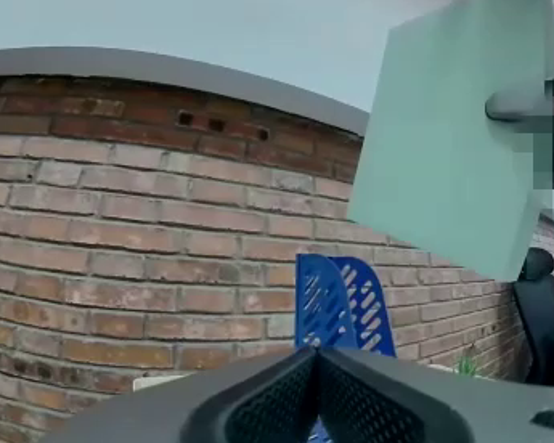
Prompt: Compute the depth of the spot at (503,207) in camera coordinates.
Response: 15.4 cm from the camera.

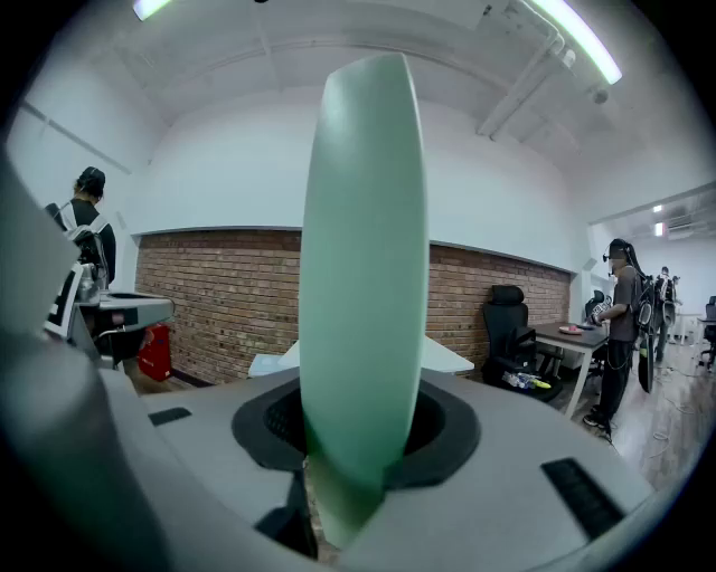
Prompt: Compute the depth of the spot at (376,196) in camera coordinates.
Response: 6.6 cm from the camera.

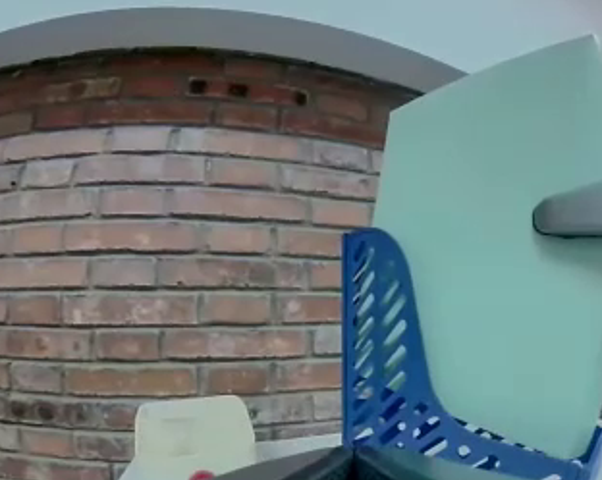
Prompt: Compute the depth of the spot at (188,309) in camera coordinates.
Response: 45.3 cm from the camera.

